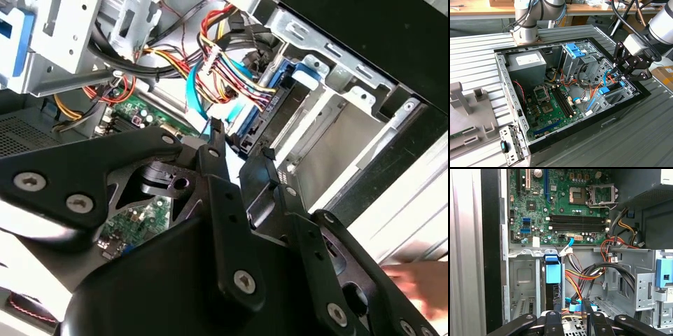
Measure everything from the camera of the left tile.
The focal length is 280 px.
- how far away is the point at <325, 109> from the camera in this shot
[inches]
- ~13.1 inches
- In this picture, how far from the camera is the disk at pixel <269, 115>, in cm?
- ~19.4 centimetres
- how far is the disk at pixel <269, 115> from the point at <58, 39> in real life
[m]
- ~0.153 metres
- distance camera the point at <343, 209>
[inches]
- ~7.5 inches
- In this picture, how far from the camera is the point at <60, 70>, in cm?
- ~23.7 centimetres
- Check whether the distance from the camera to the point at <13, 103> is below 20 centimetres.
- no
